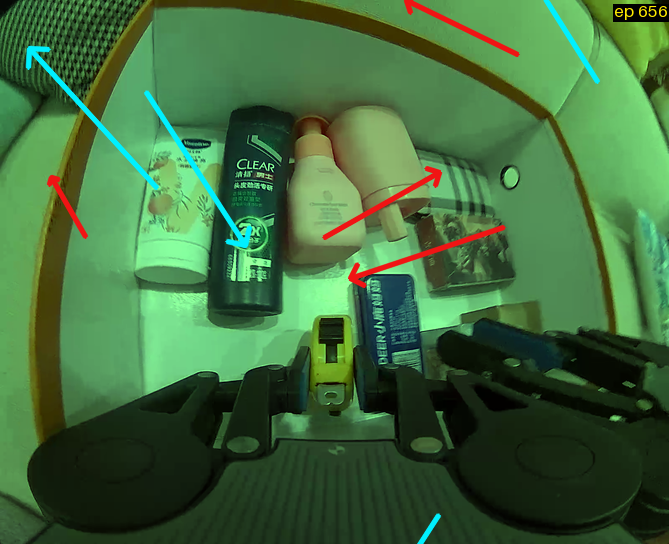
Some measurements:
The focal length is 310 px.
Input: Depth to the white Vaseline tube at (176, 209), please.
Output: 147mm
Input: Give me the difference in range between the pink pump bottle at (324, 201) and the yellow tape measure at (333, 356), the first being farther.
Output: 32mm
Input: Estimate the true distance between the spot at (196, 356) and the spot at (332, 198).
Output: 117mm
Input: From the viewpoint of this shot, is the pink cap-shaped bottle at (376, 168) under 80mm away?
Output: no
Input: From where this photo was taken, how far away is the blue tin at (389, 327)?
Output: 197mm
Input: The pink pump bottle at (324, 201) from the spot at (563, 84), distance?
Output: 413mm
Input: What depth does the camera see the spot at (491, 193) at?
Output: 265mm
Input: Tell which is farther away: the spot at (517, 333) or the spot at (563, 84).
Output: the spot at (563, 84)
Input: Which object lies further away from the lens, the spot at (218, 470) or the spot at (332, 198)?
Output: the spot at (332, 198)
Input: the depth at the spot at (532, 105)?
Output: 179mm
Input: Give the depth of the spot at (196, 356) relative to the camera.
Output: 159mm
